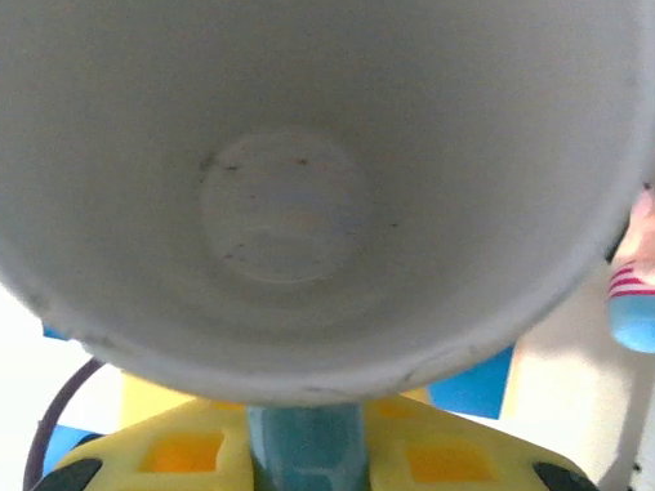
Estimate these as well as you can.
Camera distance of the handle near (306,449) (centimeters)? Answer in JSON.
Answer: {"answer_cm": 6.4}
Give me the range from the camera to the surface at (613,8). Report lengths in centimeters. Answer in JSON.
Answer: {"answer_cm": 6.3}
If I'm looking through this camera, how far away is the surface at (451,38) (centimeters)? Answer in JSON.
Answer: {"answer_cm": 9.0}
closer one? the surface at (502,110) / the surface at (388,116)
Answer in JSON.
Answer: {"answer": "surface at (502,110)"}
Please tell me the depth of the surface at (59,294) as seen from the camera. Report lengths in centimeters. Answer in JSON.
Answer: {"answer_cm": 4.8}
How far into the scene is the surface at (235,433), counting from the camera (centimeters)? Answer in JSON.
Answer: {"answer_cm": 7.1}
